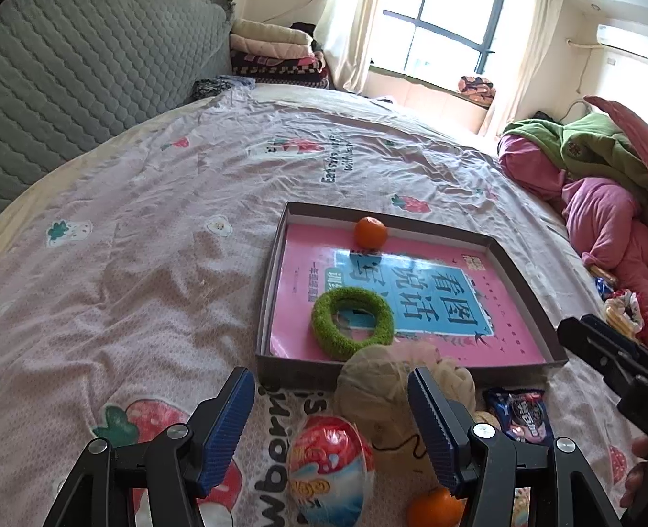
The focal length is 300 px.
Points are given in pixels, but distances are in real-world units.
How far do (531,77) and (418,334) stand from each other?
3294 mm

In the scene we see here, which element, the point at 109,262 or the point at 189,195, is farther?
the point at 189,195

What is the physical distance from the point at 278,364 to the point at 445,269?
0.250 meters

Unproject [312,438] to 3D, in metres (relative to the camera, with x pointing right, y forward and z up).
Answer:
(-0.007, 0.134, -0.090)

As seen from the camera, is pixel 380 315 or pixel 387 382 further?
pixel 380 315

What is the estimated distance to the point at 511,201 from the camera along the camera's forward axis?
0.612 m

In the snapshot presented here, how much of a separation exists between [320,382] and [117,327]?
17.8cm

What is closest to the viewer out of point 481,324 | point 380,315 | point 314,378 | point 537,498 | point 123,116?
point 537,498

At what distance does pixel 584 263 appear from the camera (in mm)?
496

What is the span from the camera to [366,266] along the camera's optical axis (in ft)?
1.067

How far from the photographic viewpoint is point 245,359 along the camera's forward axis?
21.3 centimetres

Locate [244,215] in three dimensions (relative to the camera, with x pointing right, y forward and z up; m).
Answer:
(-0.099, 0.357, 0.061)

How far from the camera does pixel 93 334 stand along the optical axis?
19.1 centimetres

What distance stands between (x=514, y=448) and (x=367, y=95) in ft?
9.584

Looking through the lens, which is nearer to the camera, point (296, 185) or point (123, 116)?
point (296, 185)

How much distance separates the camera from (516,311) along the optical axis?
302 millimetres

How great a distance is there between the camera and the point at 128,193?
362mm

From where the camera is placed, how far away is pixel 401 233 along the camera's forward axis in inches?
15.12

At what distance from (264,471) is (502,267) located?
37.6 cm

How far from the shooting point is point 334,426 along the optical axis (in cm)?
14.0

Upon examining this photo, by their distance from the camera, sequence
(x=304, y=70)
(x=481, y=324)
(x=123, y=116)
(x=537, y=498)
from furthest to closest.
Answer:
(x=304, y=70) > (x=123, y=116) > (x=481, y=324) > (x=537, y=498)

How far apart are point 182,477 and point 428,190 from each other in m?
0.579

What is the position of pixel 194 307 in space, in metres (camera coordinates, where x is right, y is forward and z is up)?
(-0.117, 0.248, -0.037)
